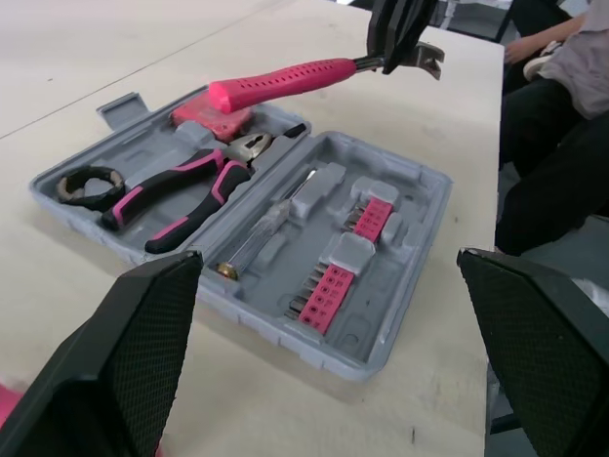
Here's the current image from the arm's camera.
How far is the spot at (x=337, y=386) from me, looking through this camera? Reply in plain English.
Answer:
I'd say 19.8 cm.
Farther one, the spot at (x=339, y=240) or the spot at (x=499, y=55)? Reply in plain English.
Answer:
The spot at (x=499, y=55) is farther.
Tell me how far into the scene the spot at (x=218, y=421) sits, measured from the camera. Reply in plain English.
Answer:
Somewhere near 17.9 cm.
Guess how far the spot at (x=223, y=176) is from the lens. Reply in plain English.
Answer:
Roughly 27.8 cm from the viewpoint.
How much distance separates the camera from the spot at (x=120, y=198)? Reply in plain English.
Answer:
Its depth is about 25.8 cm.
